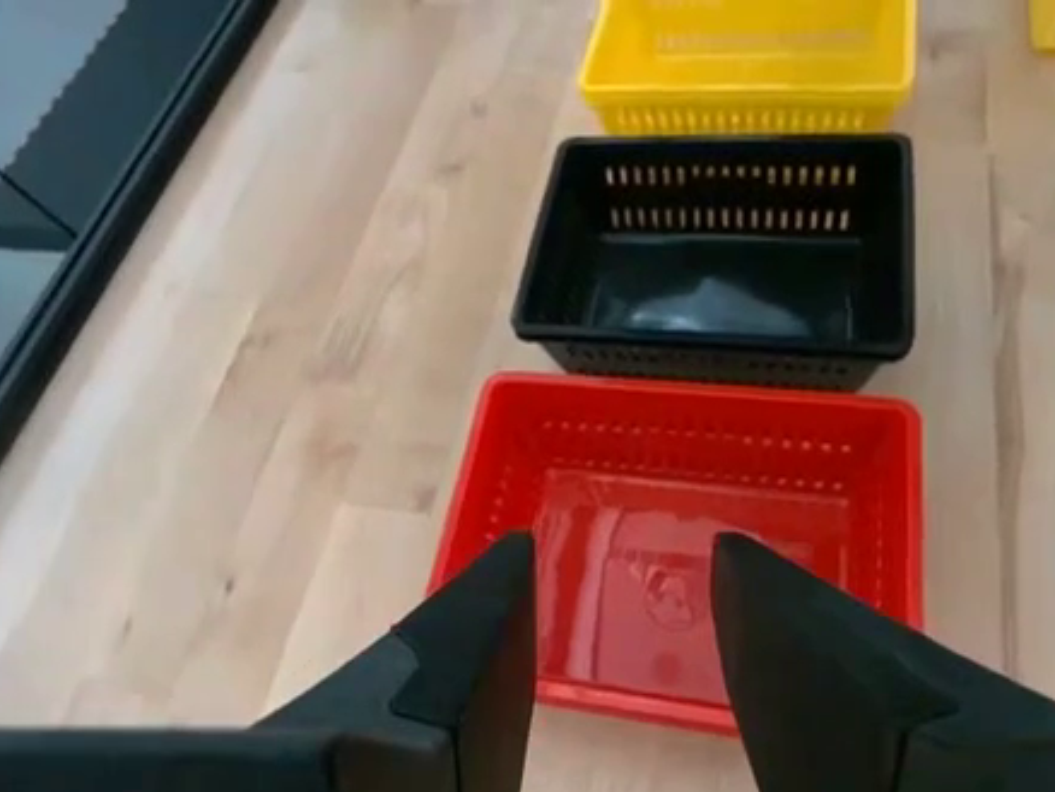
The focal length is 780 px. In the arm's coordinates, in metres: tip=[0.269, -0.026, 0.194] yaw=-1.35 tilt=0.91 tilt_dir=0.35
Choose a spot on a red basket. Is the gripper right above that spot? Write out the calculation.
Red basket: pixel (613, 465)
Going straight down, the gripper lands at: (672, 781)
Offset right in the image ≈ -0.014 m
Offset up in the image ≈ 0.116 m
Image right, in the arm's axes = (cos(yaw), sin(yaw)) = (cos(-1.35), sin(-1.35)) = (0.219, -0.976)
Image up, in the arm's axes = (-sin(yaw), cos(yaw)) = (0.976, 0.219)
Move = offset right * image right + offset up * image up = -0.014 * (0.219, -0.976) + 0.116 * (0.976, 0.219) = (0.110, 0.039) m
New position = tip + move = (0.269, -0.026) + (0.110, 0.039) = (0.379, 0.013) m
Distance to move = sqrt(0.110^2 + 0.039^2) = 0.117 m
Lined up (within 0.02 m)? 0.117 >= 0.02, so no
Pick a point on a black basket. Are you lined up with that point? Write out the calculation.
Black basket: pixel (721, 266)
Going straight down, the gripper lands at: (672, 781)
Offset right in the image ≈ 0.041 m
Offset up in the image ≈ 0.231 m
Image right, in the arm's axes = (cos(yaw), sin(yaw)) = (cos(-1.35), sin(-1.35)) = (0.219, -0.976)
Image up, in the arm's axes = (-sin(yaw), cos(yaw)) = (0.976, 0.219)
Move = offset right * image right + offset up * image up = 0.041 * (0.219, -0.976) + 0.231 * (0.976, 0.219) = (0.234, 0.011) m
New position = tip + move = (0.269, -0.026) + (0.234, 0.011) = (0.503, -0.015) m
Distance to move = sqrt(0.234^2 + 0.011^2) = 0.234 m
Lined up (within 0.02 m)? 0.234 >= 0.02, so no
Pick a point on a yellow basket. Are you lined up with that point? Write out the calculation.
Yellow basket: pixel (699, 63)
Going straight down, the gripper lands at: (672, 781)
Offset right in the image ≈ 0.045 m
Offset up in the image ≈ 0.375 m
Image right, in the arm's axes = (cos(yaw), sin(yaw)) = (cos(-1.35), sin(-1.35)) = (0.219, -0.976)
Image up, in the arm's axes = (-sin(yaw), cos(yaw)) = (0.976, 0.219)
Move = offset right * image right + offset up * image up = 0.045 * (0.219, -0.976) + 0.375 * (0.976, 0.219) = (0.376, 0.038) m
New position = tip + move = (0.269, -0.026) + (0.376, 0.038) = (0.645, 0.012) m
Distance to move = sqrt(0.376^2 + 0.038^2) = 0.378 m
Lined up (within 0.02 m)? 0.378 >= 0.02, so no
